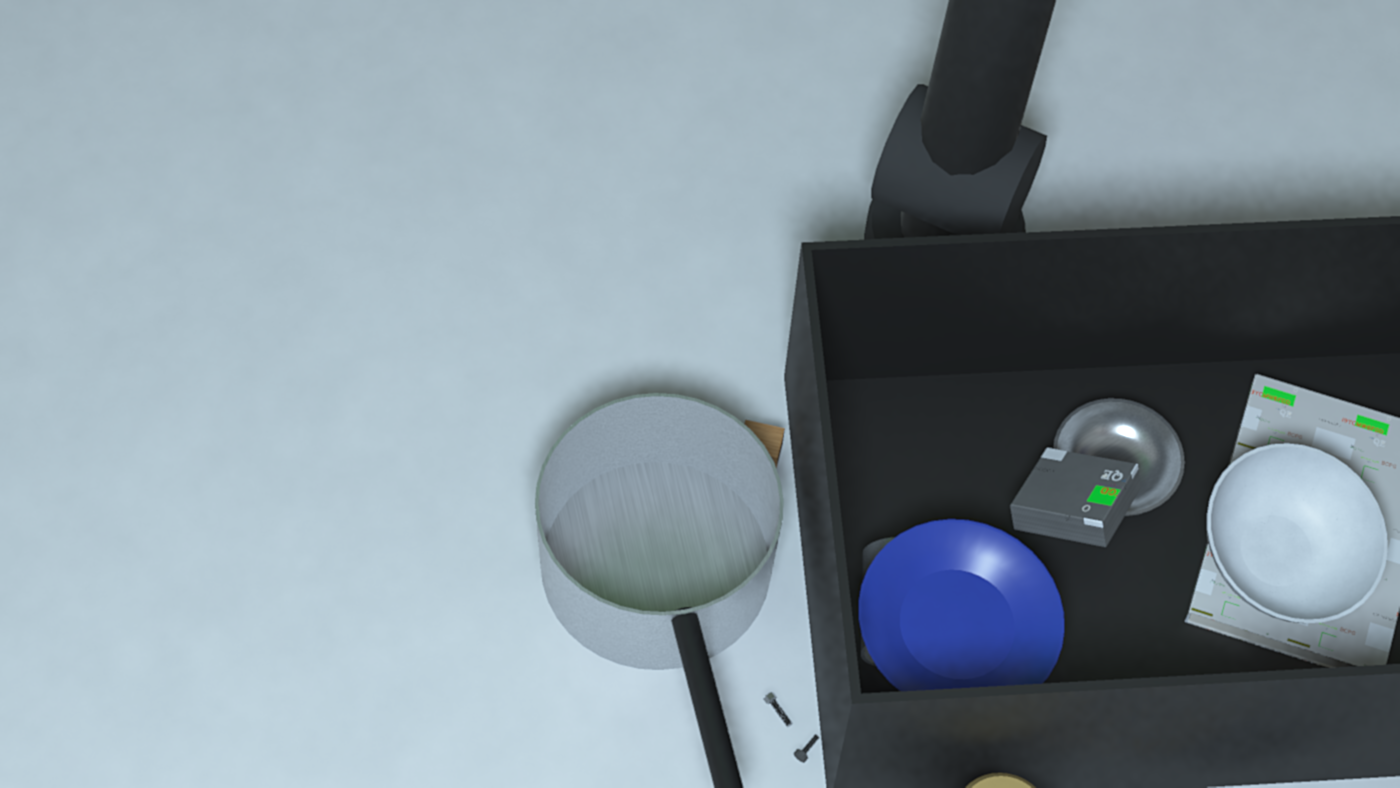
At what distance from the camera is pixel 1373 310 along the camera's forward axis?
2.360m

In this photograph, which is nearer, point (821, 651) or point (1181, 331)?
point (821, 651)

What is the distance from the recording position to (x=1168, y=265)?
2268mm

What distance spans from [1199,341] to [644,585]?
1.739ft

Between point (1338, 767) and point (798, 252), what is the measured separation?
65.4 cm

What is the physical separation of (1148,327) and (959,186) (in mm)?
209

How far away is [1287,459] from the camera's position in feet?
7.521

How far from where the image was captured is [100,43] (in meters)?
2.545

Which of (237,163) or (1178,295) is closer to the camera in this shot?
(1178,295)

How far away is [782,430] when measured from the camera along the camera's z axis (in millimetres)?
2340

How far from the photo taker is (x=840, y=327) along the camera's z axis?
7.600 feet

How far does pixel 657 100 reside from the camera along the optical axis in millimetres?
2537

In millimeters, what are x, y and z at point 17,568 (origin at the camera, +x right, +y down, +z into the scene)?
(-567, 145, 2284)

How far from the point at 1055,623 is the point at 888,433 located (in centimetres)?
26.0

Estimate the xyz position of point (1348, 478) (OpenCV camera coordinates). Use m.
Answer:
(0.539, 0.070, 2.285)

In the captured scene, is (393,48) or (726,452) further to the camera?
(393,48)

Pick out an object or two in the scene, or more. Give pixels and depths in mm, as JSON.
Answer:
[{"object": "bowl", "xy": [1296, 533], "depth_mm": 2307}]

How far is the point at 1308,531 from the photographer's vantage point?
7.574 feet
